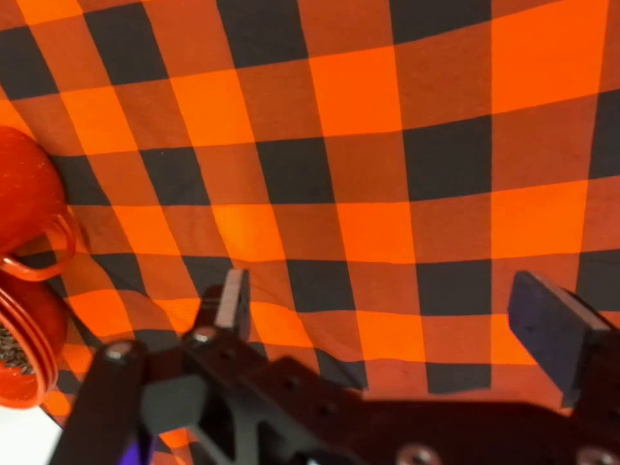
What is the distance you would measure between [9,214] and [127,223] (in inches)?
2.86

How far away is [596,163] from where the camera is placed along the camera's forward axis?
219mm

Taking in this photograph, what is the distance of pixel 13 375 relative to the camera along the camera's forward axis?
40.6cm

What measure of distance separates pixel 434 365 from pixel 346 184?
5.54 inches

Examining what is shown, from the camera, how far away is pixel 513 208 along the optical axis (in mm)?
242

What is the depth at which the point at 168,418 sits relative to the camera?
0.11 metres

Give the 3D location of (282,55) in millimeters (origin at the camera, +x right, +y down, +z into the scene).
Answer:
(-14, -88, 235)

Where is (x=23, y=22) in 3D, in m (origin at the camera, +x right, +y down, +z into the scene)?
(-0.167, -0.123, 0.270)

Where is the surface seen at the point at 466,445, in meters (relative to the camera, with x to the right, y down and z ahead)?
(0.028, 0.038, 0.085)

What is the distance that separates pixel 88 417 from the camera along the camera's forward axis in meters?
0.09

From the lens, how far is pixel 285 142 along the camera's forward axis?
261mm

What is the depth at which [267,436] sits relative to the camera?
0.10m

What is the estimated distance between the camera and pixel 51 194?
32.0 centimetres

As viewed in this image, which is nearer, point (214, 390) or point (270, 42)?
point (214, 390)

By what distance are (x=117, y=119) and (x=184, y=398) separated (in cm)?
22.5

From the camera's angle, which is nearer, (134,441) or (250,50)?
(134,441)

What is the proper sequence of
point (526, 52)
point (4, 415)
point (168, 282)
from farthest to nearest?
1. point (4, 415)
2. point (168, 282)
3. point (526, 52)

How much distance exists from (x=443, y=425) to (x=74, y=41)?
280 millimetres

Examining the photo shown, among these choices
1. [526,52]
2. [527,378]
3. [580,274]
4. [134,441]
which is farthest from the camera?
[527,378]

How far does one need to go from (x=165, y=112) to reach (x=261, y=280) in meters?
0.12

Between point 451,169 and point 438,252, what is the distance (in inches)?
2.01

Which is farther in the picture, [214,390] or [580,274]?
[580,274]

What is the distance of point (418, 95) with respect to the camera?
22.6 centimetres
